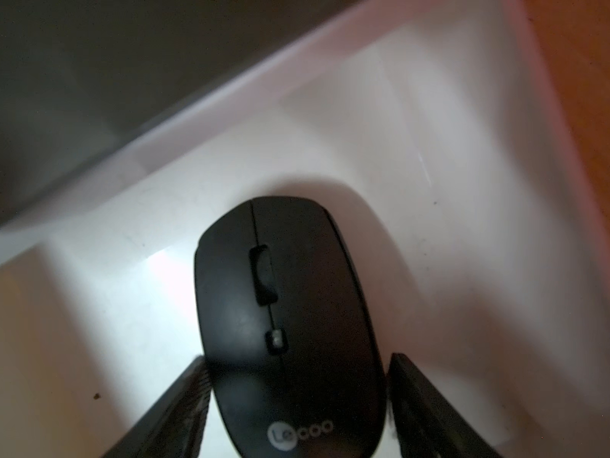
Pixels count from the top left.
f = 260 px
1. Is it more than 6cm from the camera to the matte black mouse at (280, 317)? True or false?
true
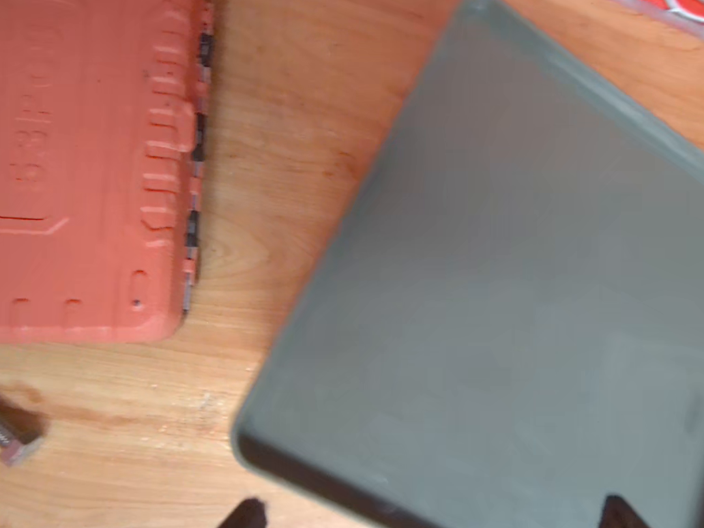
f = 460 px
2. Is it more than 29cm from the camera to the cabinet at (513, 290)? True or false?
false
